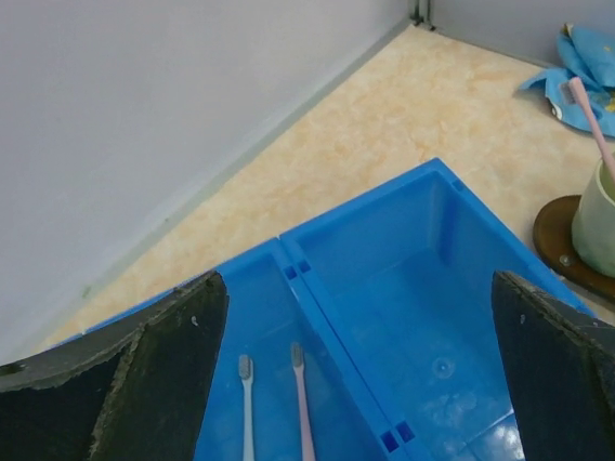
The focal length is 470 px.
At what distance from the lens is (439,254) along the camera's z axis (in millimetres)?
454

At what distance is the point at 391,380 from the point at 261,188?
27.2cm

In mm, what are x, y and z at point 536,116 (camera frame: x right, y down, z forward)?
(287, -143, 556)

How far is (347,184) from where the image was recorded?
1.772 feet

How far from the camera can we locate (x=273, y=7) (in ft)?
1.81

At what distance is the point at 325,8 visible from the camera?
24.14 inches

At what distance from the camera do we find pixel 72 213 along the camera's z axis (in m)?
0.49

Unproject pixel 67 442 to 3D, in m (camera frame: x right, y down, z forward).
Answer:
(-0.035, 0.031, 0.073)

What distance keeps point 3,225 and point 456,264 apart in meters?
0.41

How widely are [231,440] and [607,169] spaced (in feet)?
1.25

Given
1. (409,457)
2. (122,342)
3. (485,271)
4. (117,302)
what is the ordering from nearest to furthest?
(122,342), (409,457), (485,271), (117,302)

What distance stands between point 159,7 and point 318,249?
0.915ft

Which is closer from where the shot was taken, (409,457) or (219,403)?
(409,457)

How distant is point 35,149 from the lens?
433mm

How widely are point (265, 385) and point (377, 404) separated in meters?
0.16

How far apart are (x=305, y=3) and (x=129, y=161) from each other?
0.29m

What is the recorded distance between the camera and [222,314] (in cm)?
14.9

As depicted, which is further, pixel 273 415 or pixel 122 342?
pixel 273 415

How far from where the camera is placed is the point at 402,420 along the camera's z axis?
27.3 cm

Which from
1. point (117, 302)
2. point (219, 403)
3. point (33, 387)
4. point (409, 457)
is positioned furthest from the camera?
point (117, 302)

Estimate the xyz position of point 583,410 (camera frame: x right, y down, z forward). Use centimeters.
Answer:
(5.2, 3.4, 8.3)

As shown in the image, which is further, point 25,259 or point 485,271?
point 25,259

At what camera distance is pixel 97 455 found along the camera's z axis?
8.1 cm
